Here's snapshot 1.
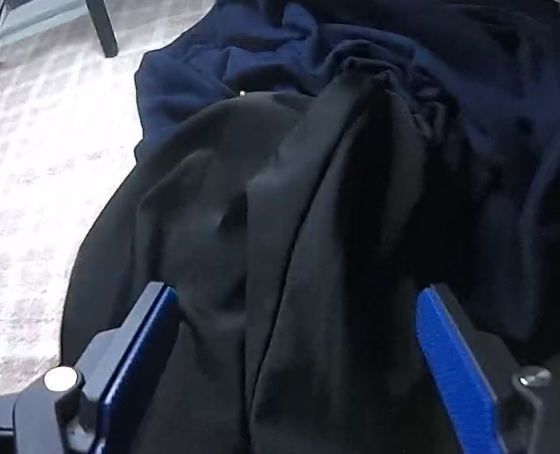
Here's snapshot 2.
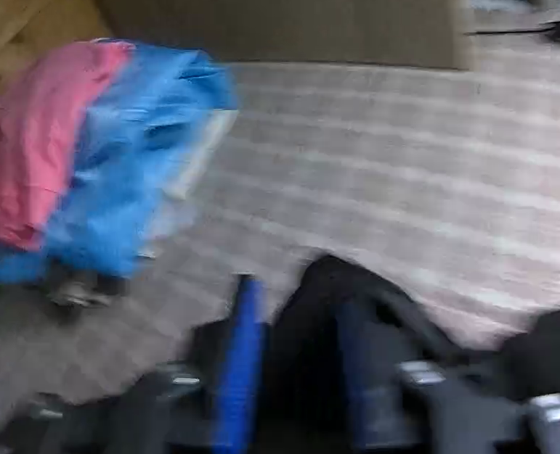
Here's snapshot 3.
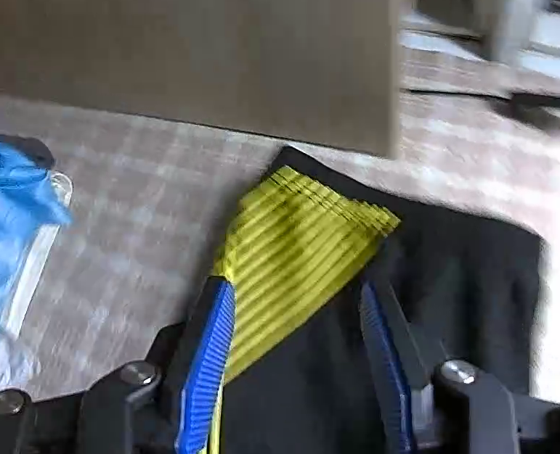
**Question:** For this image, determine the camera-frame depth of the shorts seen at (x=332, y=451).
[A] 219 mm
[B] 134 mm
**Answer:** A

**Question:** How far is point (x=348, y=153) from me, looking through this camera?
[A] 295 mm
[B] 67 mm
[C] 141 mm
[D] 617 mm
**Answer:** A

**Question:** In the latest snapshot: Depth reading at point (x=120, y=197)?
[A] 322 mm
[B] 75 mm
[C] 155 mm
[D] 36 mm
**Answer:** A

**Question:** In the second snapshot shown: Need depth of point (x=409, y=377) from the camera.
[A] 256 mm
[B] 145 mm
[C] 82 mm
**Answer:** C

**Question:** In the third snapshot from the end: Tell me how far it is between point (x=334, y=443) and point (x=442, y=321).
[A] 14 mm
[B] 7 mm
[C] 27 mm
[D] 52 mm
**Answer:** D

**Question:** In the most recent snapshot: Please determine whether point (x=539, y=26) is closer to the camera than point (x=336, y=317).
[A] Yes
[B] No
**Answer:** B

